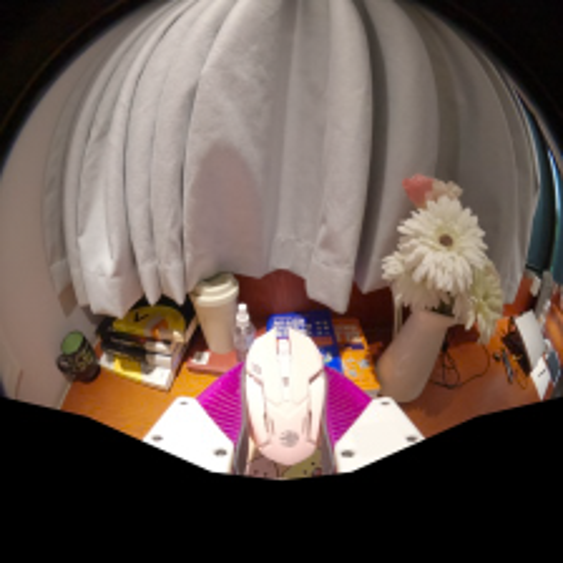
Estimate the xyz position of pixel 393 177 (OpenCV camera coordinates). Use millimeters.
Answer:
(170, -158, 277)

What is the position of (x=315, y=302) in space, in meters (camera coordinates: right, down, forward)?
(0.078, 0.052, 0.511)

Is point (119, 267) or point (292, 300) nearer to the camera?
point (119, 267)

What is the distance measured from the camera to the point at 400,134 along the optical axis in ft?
0.786

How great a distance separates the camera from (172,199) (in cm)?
24.5

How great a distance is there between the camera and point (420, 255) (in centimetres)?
19.6

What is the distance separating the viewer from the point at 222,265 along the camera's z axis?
1.236ft

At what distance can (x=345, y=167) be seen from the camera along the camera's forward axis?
0.235 meters

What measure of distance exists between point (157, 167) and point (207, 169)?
6.9 centimetres

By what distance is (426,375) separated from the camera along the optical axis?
31.9 cm

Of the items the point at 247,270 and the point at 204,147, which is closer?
the point at 204,147

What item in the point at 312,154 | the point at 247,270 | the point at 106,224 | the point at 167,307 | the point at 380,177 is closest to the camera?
the point at 106,224

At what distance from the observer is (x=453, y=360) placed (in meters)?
0.415

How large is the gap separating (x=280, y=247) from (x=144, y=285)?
0.851ft

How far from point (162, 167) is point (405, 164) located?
345mm

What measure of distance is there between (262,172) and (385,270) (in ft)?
0.734

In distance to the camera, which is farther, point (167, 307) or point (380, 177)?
point (167, 307)

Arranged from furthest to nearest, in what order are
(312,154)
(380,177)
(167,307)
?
(167,307)
(312,154)
(380,177)

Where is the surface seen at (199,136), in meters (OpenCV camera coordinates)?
(-0.102, -0.178, 0.215)

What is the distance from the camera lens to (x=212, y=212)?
0.292 m

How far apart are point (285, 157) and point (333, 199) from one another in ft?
0.529

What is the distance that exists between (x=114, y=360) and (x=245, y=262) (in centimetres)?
38.2

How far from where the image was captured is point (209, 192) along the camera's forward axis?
0.269m
